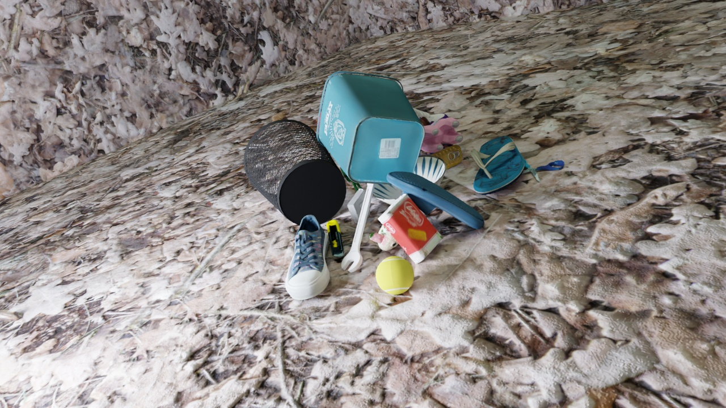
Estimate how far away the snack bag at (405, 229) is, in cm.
97.2
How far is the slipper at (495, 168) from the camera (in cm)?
121.0
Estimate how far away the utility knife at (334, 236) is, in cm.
111.2
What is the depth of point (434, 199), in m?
0.991
